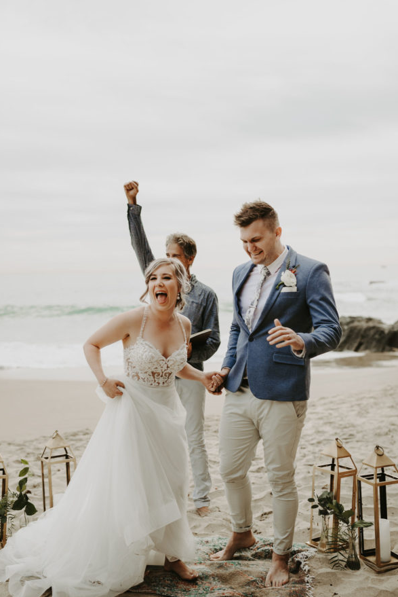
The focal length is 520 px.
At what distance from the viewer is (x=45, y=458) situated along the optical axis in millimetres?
3647

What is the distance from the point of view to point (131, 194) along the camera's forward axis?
4.11 m

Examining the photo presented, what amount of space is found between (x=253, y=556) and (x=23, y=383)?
7.55 m

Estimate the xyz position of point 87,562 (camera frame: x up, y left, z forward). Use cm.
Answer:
(-141, 60, 274)

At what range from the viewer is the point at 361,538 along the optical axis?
10.9ft

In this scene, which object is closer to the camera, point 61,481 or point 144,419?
point 144,419

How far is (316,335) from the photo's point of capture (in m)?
2.82

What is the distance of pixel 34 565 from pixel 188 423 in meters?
1.64

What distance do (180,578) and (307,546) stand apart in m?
0.99

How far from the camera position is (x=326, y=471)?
11.4ft

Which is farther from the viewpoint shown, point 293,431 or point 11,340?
point 11,340

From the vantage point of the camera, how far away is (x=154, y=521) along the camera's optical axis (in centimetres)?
279

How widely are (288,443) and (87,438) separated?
4035 mm

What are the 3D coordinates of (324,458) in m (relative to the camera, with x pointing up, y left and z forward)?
(-1.66, -1.30, 5.37)

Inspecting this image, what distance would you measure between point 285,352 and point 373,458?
2.82ft

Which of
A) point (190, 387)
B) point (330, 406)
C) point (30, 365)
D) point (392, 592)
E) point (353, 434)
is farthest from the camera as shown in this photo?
point (30, 365)

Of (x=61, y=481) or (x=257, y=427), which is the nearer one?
(x=257, y=427)

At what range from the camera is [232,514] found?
11.1ft

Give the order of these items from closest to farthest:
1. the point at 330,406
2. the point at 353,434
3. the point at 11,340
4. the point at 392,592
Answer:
the point at 392,592
the point at 353,434
the point at 330,406
the point at 11,340

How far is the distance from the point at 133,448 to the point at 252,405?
0.75 meters

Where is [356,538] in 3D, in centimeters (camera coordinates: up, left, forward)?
(-162, -106, 347)

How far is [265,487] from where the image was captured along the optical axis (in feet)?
15.3

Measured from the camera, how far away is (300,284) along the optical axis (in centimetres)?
301
